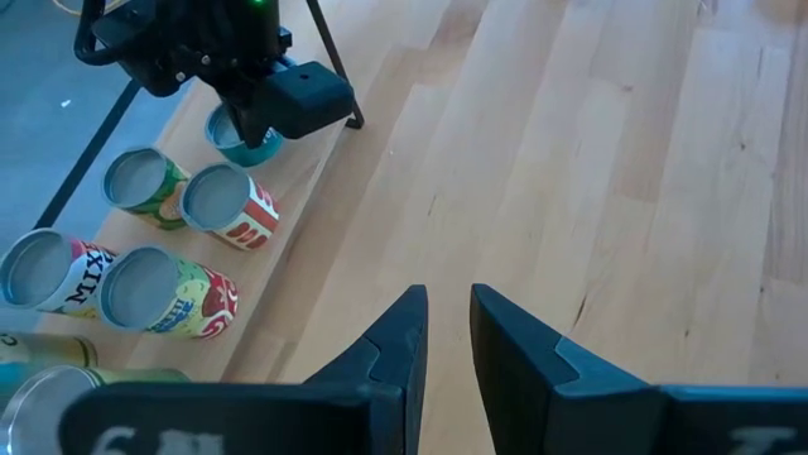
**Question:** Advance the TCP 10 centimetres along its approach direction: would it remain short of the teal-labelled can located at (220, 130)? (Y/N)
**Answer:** Y

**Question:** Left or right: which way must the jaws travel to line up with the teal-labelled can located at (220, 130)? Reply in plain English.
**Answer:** Should be left.

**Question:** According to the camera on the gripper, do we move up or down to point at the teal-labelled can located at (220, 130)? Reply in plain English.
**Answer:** Move the hand up.

